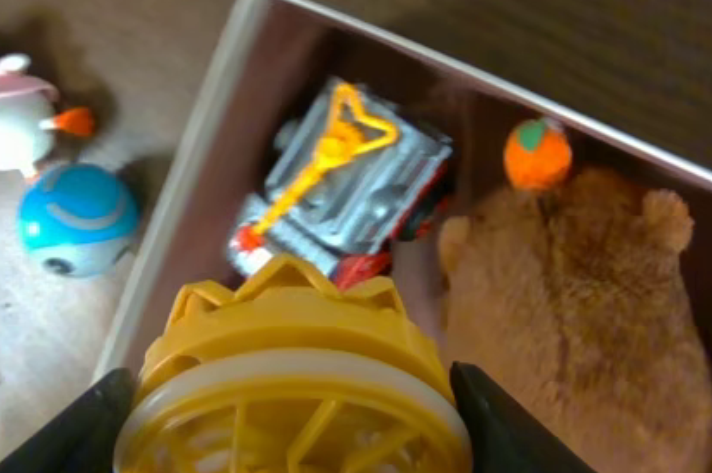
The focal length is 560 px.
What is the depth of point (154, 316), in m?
0.219
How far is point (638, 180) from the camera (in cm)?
20.6
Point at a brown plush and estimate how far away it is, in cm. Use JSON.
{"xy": [567, 316], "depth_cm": 15.4}
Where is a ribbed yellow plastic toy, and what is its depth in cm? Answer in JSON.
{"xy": [294, 411], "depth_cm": 7.6}
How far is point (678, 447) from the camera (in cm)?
14.5
